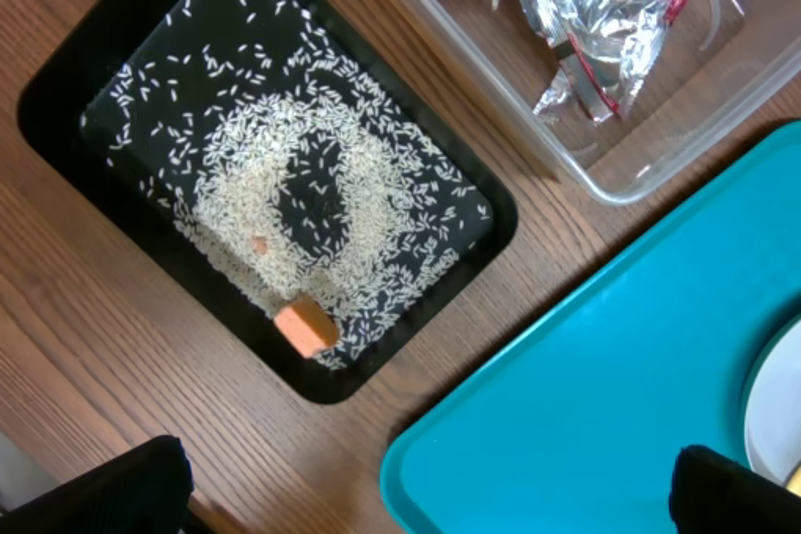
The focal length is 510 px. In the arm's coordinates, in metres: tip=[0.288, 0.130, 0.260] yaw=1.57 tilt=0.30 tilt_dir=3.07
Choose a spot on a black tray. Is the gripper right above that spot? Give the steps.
Black tray: at (104, 41)
Where the gripper would land: (422, 274)
Offset right in the picture ~ -0.196 m
Offset up in the picture ~ 0.145 m
Picture right, in the arm's axes = (cos(yaw), sin(yaw)) = (cos(1.57), sin(1.57)) = (0.001, 1.000)
Picture up, in the arm's axes = (-sin(yaw), cos(yaw)) = (-1.000, 0.001)
Move = offset right * picture right + offset up * picture up = -0.196 * (0.001, 1.000) + 0.145 * (-1.000, 0.001) = (-0.145, -0.196) m
Goal = tip + move = (0.288, 0.130) + (-0.145, -0.196) = (0.143, -0.066) m
Length of the move = sqrt((-0.145)**2 + (-0.196)**2) = 0.244 m
Lined up (within 0.02 m)? 0.244 >= 0.02, so no
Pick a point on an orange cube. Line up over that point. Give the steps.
Orange cube: at (307, 327)
Where the gripper would land: (422, 274)
Offset right in the picture ~ -0.073 m
Offset up in the picture ~ -0.030 m
Picture right, in the arm's axes = (cos(yaw), sin(yaw)) = (cos(1.57), sin(1.57)) = (0.001, 1.000)
Picture up, in the arm's axes = (-sin(yaw), cos(yaw)) = (-1.000, 0.001)
Move = offset right * picture right + offset up * picture up = -0.073 * (0.001, 1.000) + (-0.030) * (-1.000, 0.001) = (0.030, -0.073) m
Goal = tip + move = (0.288, 0.130) + (0.030, -0.073) = (0.318, 0.057) m
Length of the move = sqrt(0.030**2 + (-0.073)**2) = 0.079 m
Lined up before the move (within 0.02 m)? 0.079 >= 0.02, so no
